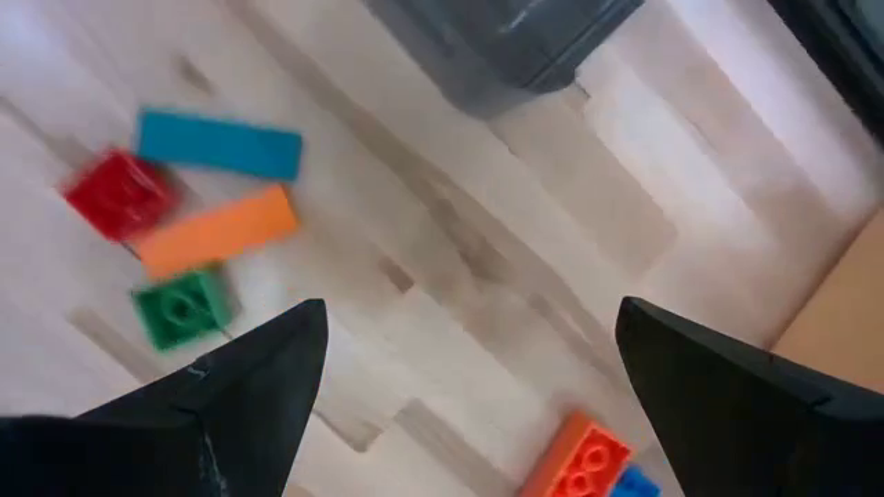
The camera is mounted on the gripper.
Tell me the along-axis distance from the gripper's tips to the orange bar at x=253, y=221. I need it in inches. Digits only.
4.2
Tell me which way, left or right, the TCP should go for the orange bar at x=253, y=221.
left
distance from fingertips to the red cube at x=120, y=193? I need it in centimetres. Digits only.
17.9
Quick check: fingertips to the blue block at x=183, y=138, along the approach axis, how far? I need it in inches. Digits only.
4.5
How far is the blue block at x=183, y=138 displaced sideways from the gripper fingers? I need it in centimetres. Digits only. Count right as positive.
-12.9
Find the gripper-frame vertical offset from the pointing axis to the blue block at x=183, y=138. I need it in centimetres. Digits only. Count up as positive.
3.1
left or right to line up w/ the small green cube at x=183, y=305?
left
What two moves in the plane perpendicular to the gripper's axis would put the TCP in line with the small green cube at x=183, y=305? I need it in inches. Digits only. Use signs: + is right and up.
[-5.1, -1.6]
